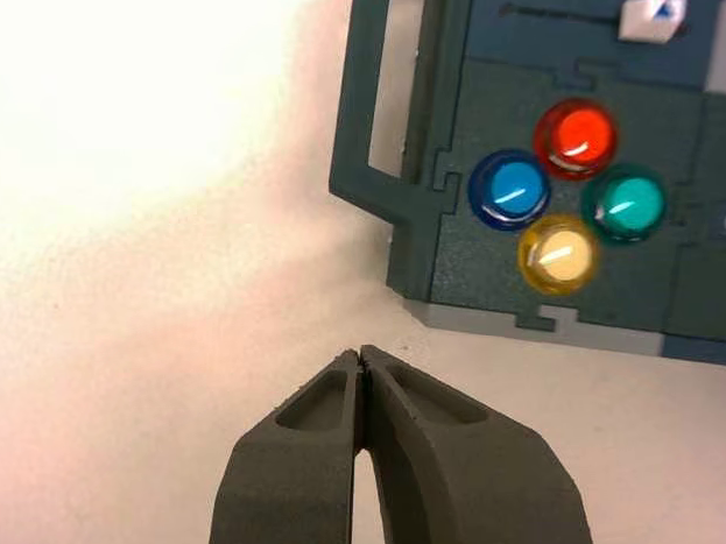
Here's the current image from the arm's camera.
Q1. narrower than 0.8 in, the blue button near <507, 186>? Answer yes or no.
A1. no

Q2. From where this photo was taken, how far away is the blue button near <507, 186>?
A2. 20.0 cm

